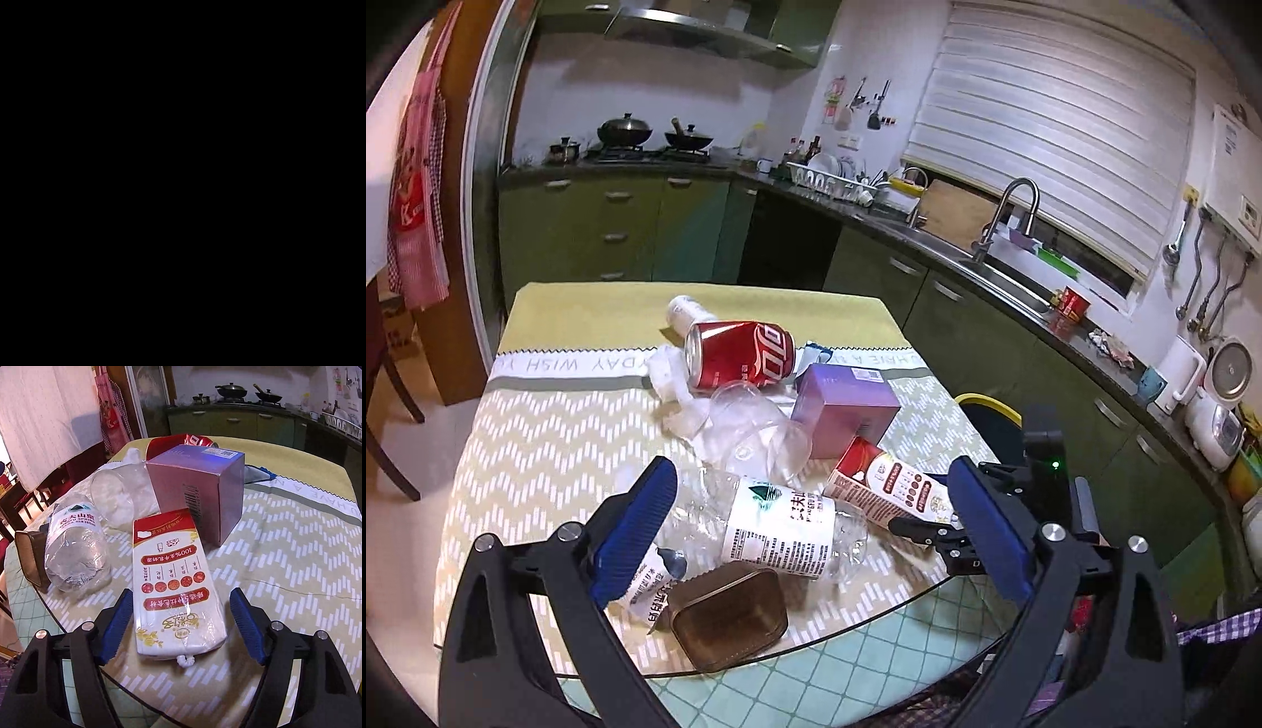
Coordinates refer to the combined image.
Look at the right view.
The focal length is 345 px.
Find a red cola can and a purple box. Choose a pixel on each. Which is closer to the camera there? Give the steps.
Red cola can: at (739, 352), depth ≈ 34.6 cm
Purple box: at (842, 409), depth ≈ 28.8 cm
Compare the depths: 28.8 < 34.6
Closer: purple box
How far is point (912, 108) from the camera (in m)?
1.410
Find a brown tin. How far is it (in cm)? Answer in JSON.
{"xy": [730, 613], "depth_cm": 17.6}
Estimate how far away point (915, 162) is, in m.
1.541
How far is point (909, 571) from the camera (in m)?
0.247
